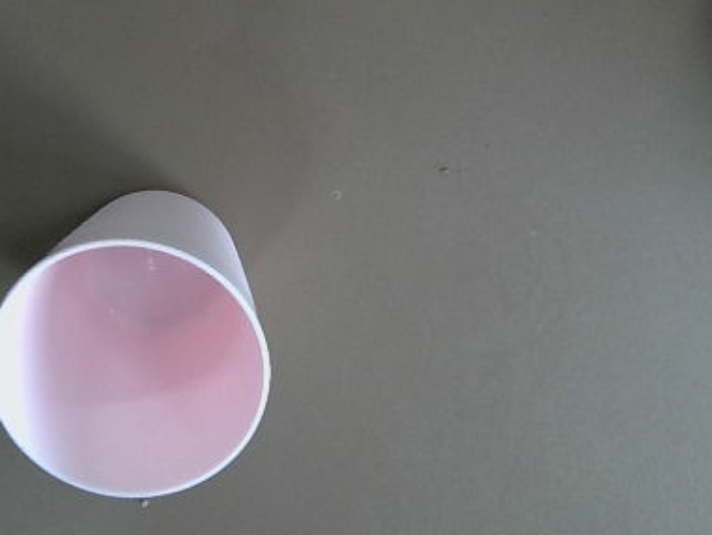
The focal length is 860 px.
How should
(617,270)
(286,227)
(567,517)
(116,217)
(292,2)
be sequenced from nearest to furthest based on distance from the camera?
1. (116,217)
2. (292,2)
3. (286,227)
4. (617,270)
5. (567,517)

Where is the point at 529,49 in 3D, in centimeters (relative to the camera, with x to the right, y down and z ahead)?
(5.8, -7.4, 29.5)

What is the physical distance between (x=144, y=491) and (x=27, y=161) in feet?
0.397

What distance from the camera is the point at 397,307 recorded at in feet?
1.061

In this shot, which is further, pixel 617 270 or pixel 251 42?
pixel 617 270

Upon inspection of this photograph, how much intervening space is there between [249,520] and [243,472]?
0.022m

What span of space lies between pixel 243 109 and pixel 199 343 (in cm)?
8.2

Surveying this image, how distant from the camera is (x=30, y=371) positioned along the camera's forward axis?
24.8 centimetres

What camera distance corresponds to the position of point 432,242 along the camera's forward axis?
1.037 ft

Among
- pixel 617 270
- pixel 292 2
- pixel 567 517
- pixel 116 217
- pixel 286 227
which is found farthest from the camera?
pixel 567 517

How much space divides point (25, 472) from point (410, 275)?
0.167 meters

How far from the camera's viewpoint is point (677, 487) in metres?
0.366

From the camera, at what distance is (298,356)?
1.069 feet

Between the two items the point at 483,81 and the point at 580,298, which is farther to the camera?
the point at 580,298

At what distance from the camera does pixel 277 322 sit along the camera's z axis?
1.050ft

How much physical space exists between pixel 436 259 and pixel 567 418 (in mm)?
86

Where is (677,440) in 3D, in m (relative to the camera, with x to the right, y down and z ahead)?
(0.125, 0.067, 0.358)

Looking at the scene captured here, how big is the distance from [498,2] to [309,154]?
8.0 cm

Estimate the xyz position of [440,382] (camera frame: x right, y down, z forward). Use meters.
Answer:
(0.032, 0.043, 0.337)

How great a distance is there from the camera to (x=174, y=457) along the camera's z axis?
25.3 centimetres

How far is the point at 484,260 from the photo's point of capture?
32.1cm

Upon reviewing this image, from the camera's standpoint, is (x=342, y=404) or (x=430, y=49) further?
(x=342, y=404)

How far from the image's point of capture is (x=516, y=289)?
0.326 m
